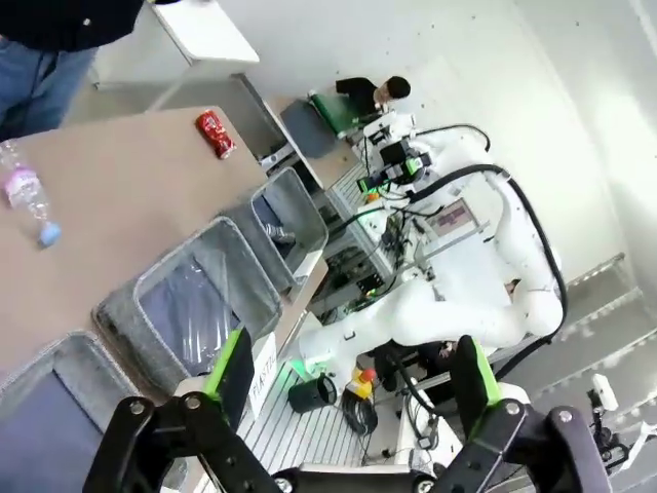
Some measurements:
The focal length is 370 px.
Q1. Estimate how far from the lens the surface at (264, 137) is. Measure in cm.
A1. roughly 324.9 cm

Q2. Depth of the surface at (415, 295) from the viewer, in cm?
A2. roughly 88.3 cm

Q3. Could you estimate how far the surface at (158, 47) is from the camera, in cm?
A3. roughly 194.3 cm

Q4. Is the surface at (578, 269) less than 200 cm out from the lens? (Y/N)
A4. N

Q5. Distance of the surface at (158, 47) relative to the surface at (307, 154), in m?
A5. roughly 1.239 m

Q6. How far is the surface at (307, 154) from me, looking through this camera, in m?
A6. roughly 1.934 m

